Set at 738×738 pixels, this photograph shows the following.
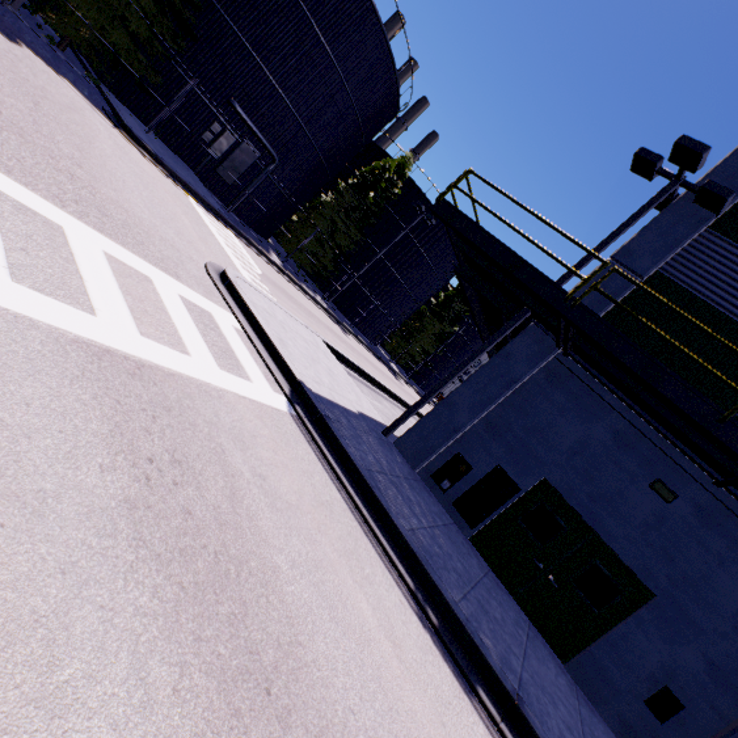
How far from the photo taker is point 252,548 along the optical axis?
3842mm

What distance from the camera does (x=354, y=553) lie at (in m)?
5.48

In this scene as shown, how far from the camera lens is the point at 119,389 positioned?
388cm

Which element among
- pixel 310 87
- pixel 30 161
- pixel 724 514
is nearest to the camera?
pixel 30 161

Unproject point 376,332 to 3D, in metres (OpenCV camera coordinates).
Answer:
(0.68, -3.74, 41.96)

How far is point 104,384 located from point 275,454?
2.46 m

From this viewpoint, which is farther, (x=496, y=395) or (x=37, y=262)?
(x=496, y=395)

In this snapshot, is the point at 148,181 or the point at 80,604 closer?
the point at 80,604

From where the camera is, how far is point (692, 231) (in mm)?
10364

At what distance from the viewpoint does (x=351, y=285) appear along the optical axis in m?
37.5

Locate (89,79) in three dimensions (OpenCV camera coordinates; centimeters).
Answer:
(-1100, -1140, 1579)

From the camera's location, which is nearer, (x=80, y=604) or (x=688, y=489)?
(x=80, y=604)

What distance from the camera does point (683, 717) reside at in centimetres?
825

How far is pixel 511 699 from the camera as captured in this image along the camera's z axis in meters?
5.61

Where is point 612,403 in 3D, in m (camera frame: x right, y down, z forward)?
(5.73, 0.79, 10.14)

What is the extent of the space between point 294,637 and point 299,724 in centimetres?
61

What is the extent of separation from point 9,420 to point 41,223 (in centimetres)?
342

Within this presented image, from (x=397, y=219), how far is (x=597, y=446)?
3029 cm

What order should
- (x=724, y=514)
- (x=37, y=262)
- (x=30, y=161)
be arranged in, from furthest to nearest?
(x=724, y=514), (x=30, y=161), (x=37, y=262)

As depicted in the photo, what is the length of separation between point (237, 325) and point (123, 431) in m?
5.29

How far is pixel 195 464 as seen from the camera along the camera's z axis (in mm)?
4033

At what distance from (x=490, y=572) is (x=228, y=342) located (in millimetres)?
7881

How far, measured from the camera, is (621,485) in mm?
9616
